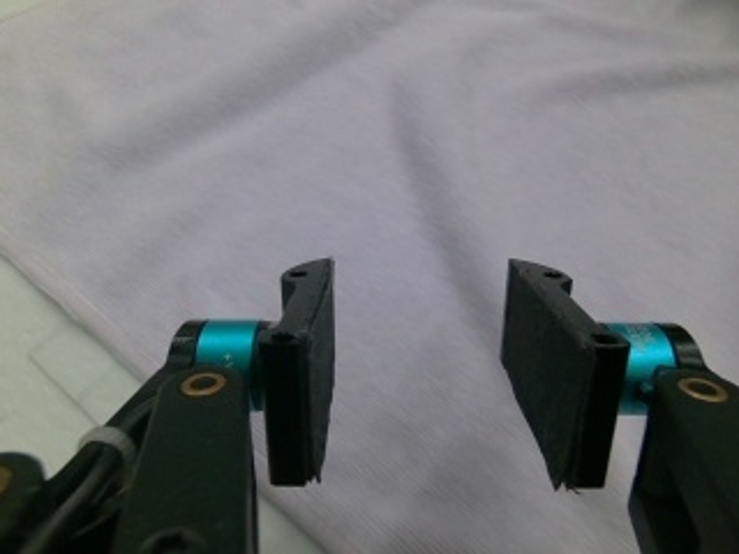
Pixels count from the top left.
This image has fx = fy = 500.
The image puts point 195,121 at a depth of 211 mm.
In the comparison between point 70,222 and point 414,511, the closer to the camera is point 414,511.
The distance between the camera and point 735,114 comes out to 214 mm.
